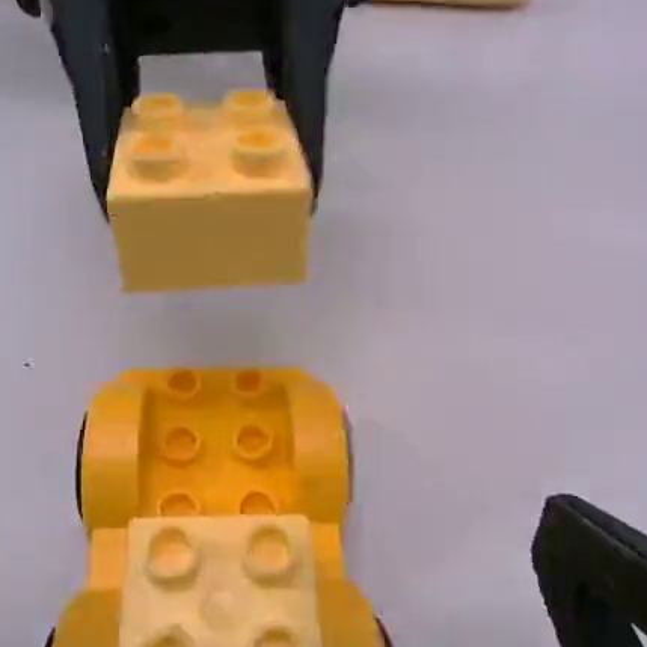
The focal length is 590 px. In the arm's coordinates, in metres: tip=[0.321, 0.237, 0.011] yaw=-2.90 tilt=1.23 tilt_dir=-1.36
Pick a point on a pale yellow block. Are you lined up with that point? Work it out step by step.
Pale yellow block: pixel (219, 590)
Going straight down, the gripper lands at: (254, 557)
Offset right in the picture ~ -0.006 m
Offset up in the picture ~ -0.006 m
Picture right, in the arm's axes = (cos(yaw), sin(yaw)) = (cos(-2.90), sin(-2.90)) = (-0.971, -0.239)
Picture up, in the arm's axes = (-sin(yaw), cos(yaw)) = (0.239, -0.971)
Move = offset right * picture right + offset up * picture up = -0.006 * (-0.971, -0.239) + (-0.006) * (0.239, -0.971) = (0.004, 0.007) m
New position = tip + move = (0.321, 0.237) + (0.004, 0.007) = (0.325, 0.244) m
Distance to move = sqrt(0.004**2 + 0.007**2) = 0.008 m
Lined up (within 0.02 m)? 0.008 < 0.02, so yes
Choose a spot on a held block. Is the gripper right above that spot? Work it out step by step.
Held block: pixel (210, 236)
Going straight down, the gripper lands at: (254, 557)
Offset right in the picture ~ -0.010 m
Offset up in the picture ~ 0.036 m
Picture right, in the arm's axes = (cos(yaw), sin(yaw)) = (cos(-2.90), sin(-2.90)) = (-0.971, -0.239)
Picture up, in the arm's axes = (-sin(yaw), cos(yaw)) = (0.239, -0.971)
Move = offset right * picture right + offset up * picture up = -0.010 * (-0.971, -0.239) + 0.036 * (0.239, -0.971) = (0.018, -0.033) m
New position = tip + move = (0.321, 0.237) + (0.018, -0.033) = (0.339, 0.204) m
Distance to move = sqrt(0.018**2 + (-0.033)**2) = 0.038 m
Lined up (within 0.02 m)? 0.038 >= 0.02, so no
